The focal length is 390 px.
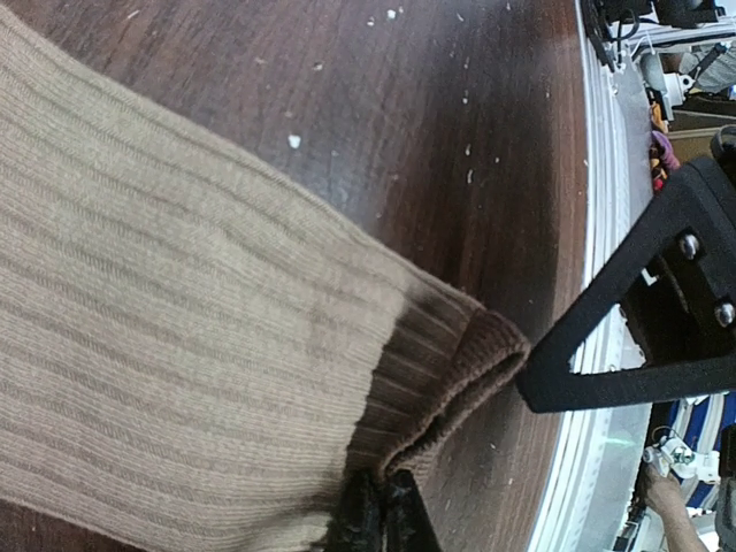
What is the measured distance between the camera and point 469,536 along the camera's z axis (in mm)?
138

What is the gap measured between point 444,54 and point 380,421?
0.122 m

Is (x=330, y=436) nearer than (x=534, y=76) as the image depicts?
Yes

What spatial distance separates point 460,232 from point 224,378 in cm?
8.7

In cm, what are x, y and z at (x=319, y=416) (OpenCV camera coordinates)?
(-1.3, 2.9, 8.2)

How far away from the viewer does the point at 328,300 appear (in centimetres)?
8.3

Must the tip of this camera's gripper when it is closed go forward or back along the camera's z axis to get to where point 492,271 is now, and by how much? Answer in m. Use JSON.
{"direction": "forward", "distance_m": 0.045}

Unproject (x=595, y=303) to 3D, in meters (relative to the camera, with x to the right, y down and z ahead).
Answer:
(0.060, 0.004, 0.095)

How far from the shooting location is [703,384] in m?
0.076

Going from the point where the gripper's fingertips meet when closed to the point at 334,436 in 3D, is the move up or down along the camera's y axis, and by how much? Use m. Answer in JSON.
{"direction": "up", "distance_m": 0.018}

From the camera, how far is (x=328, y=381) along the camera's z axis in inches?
3.31

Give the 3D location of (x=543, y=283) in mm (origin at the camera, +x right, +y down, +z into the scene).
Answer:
(78, -2, 172)

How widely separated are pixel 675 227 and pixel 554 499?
0.664ft

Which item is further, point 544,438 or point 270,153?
point 544,438

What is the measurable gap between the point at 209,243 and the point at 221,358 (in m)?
0.021

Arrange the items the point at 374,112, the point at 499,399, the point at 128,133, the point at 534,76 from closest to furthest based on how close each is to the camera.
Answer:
the point at 128,133 → the point at 374,112 → the point at 499,399 → the point at 534,76

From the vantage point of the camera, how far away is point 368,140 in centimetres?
9.6

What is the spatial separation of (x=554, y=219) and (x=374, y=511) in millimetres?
165

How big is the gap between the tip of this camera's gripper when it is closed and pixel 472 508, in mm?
68

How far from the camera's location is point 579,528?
0.262 m

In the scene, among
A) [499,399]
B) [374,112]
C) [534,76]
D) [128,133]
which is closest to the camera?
[128,133]

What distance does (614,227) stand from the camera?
0.275 m

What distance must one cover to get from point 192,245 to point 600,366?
279 mm

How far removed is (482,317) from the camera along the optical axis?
110 mm

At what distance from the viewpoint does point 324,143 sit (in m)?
0.086

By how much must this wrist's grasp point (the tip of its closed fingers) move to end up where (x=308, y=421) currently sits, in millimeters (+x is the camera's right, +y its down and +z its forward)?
(-16, -24, -13)

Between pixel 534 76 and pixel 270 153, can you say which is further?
pixel 534 76
